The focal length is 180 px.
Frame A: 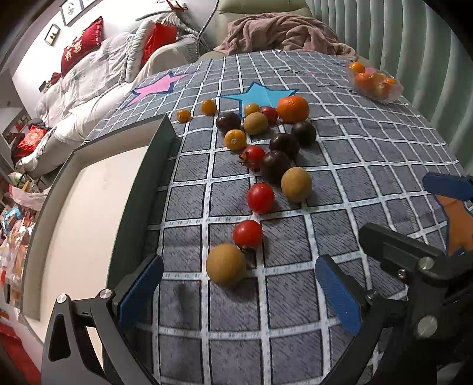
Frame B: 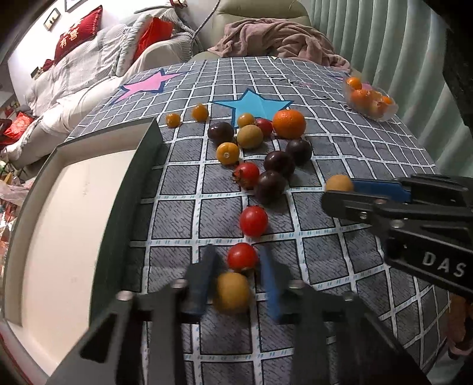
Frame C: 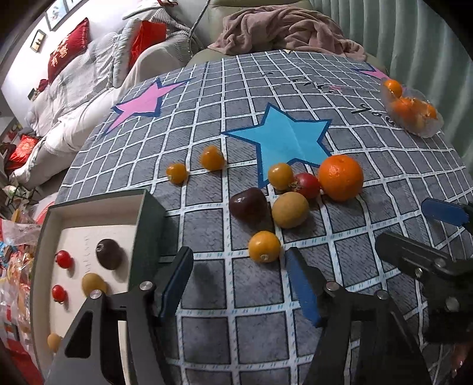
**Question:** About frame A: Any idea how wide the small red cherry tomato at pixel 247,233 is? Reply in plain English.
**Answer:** The small red cherry tomato at pixel 247,233: about 21 millimeters.

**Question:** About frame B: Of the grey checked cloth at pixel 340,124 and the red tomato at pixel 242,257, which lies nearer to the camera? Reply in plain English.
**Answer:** The red tomato, I think.

